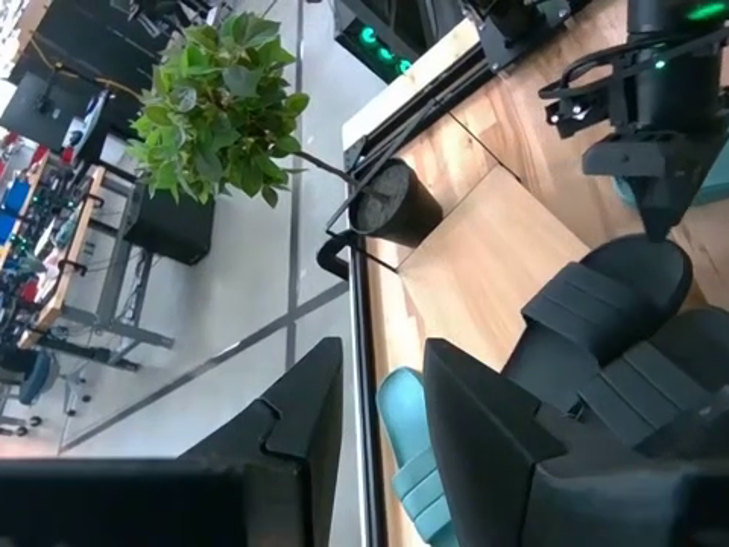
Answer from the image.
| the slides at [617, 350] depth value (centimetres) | 39.7 |
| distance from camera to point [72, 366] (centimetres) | 479.6 |
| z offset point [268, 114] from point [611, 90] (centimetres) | 13.4 |
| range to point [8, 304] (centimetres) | 347.3 |
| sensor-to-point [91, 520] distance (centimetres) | 3.5 |
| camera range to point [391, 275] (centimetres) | 77.2 |
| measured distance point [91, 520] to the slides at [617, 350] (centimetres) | 42.7 |
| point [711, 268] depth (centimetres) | 45.6 |
